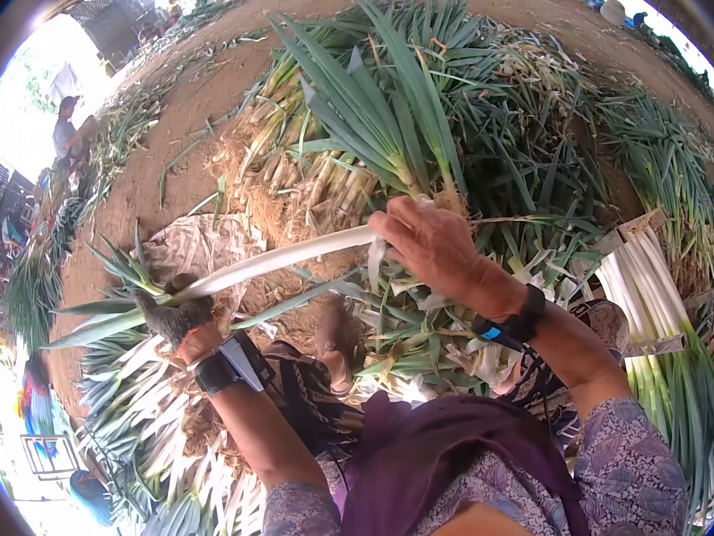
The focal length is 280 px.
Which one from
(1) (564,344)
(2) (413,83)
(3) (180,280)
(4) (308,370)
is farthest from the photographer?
(2) (413,83)

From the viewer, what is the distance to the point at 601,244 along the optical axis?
1.373ft

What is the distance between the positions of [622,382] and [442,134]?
58.9 cm

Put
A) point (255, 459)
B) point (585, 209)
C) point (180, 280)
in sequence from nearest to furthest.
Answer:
point (255, 459) < point (180, 280) < point (585, 209)

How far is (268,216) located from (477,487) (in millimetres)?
781

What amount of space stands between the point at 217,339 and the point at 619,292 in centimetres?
76.1

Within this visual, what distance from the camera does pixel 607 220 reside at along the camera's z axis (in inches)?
25.11

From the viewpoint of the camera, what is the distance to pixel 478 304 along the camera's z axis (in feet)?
0.846

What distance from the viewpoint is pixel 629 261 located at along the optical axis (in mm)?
418

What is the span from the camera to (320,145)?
2.110 ft

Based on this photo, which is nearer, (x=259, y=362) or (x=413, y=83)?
(x=259, y=362)

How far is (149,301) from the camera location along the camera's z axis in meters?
0.271

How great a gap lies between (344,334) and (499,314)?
52.7 centimetres

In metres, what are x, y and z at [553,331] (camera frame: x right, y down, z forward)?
(0.202, 0.064, 0.224)

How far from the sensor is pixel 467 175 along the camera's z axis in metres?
0.754

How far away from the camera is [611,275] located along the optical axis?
0.423m

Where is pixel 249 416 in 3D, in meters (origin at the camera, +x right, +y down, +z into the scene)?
(-0.126, 0.168, 0.265)

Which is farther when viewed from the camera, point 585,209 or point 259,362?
point 585,209

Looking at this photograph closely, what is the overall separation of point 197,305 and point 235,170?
597 mm

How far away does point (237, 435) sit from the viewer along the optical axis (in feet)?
0.807

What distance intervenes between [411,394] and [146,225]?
1.407 meters

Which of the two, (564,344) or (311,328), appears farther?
(311,328)

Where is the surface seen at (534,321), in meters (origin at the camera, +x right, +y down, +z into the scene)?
(0.181, 0.053, 0.234)
